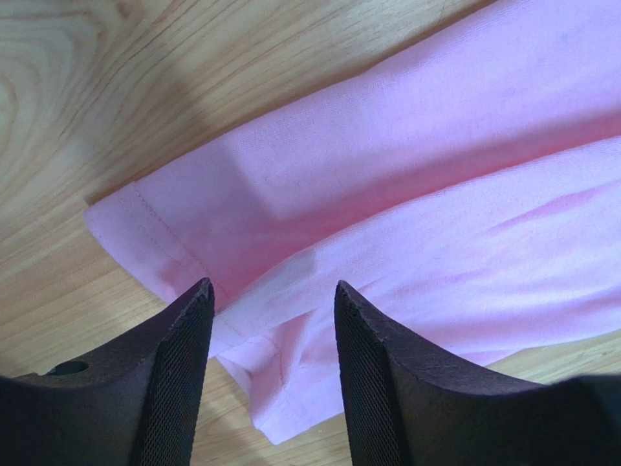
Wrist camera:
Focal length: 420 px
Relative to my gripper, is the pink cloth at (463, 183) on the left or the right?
right
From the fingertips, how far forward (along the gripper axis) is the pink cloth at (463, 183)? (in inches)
1.6
